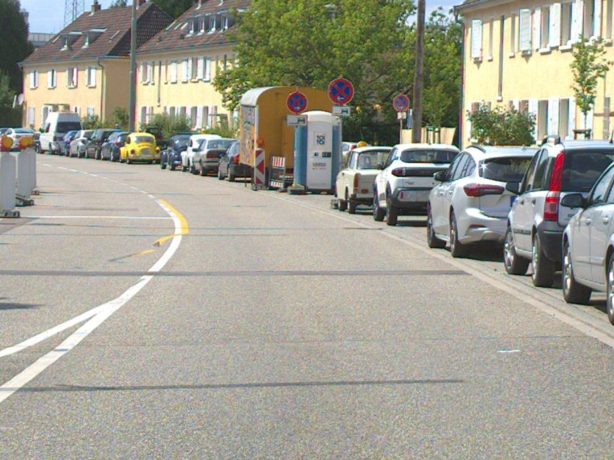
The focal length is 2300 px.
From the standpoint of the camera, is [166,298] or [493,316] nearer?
[493,316]

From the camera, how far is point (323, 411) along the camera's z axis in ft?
40.9

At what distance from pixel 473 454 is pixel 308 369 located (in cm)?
385

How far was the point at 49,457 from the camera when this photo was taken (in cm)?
1058

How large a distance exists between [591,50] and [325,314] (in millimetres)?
50363

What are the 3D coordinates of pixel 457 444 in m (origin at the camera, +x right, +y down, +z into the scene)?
(0.73, 1.03, 11.15)

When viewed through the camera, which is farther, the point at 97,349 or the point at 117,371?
the point at 97,349

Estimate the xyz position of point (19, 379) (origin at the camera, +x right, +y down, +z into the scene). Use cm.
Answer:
(-175, 90, 1402)

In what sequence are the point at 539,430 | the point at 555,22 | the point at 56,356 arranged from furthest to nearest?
the point at 555,22 → the point at 56,356 → the point at 539,430

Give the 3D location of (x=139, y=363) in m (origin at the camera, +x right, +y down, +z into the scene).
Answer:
(-1.09, 0.87, 15.08)

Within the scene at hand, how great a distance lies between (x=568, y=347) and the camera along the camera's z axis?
53.1ft

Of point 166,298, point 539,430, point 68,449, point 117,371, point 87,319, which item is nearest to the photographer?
point 68,449

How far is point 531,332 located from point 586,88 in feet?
173

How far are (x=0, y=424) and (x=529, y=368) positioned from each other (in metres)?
4.25

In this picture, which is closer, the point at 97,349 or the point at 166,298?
the point at 97,349

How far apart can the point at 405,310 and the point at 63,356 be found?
16.6ft

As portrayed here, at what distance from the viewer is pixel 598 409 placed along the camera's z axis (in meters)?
12.7

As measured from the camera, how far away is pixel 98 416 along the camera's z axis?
1203cm

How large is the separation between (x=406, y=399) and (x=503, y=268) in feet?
43.9

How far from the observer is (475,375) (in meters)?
14.3

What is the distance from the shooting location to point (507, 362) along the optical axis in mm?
15248

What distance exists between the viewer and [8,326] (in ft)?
59.0

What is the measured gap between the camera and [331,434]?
1148 cm
